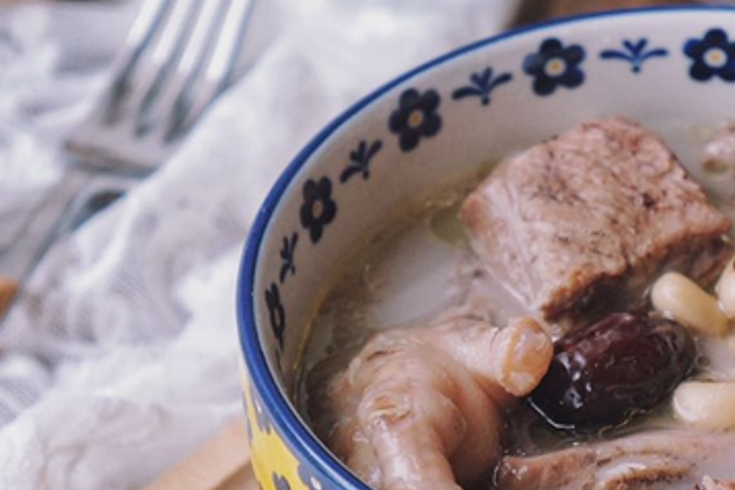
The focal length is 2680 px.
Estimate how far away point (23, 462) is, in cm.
45.2
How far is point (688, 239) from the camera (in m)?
0.428
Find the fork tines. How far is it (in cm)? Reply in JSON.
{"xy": [186, 33], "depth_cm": 57.8}
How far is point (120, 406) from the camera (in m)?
0.467
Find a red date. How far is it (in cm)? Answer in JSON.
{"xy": [614, 371], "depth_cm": 39.8}
